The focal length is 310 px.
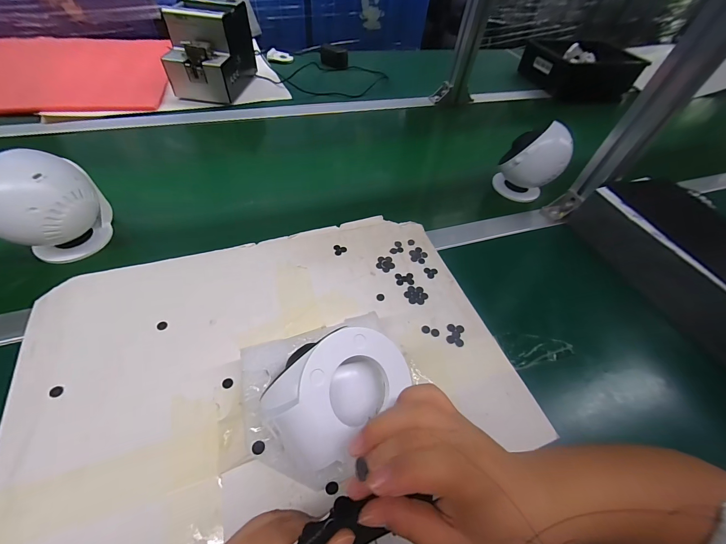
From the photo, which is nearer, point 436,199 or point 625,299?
point 625,299

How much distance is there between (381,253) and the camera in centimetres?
44.6

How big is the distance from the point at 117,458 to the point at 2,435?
0.107m

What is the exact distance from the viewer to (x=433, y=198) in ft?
3.361

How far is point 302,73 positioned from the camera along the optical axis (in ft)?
2.480

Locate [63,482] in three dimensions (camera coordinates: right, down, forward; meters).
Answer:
(-0.250, 0.176, 0.257)

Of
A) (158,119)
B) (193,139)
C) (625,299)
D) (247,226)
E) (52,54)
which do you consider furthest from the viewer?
(247,226)

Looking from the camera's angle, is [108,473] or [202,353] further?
[202,353]

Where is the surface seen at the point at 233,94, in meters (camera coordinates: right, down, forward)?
(-0.285, -0.389, 0.677)

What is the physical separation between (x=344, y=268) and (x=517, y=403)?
0.847ft

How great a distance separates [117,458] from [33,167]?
0.311m

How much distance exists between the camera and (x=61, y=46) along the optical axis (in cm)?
80.6

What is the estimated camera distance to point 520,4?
1192 mm

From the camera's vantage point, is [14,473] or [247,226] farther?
[247,226]

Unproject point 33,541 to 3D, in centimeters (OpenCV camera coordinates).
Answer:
(-25.0, 20.5, 23.4)

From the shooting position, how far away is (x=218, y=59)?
25.02 inches

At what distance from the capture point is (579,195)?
51.3 centimetres

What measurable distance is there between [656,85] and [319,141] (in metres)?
1.008

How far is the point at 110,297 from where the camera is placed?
1.191ft

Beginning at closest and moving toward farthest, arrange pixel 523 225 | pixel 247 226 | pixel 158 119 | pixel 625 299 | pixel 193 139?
pixel 625 299 → pixel 523 225 → pixel 158 119 → pixel 193 139 → pixel 247 226

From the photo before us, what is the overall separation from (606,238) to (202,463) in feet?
1.951

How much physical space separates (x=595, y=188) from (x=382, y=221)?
34.3 centimetres

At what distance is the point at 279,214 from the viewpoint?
1.245 metres
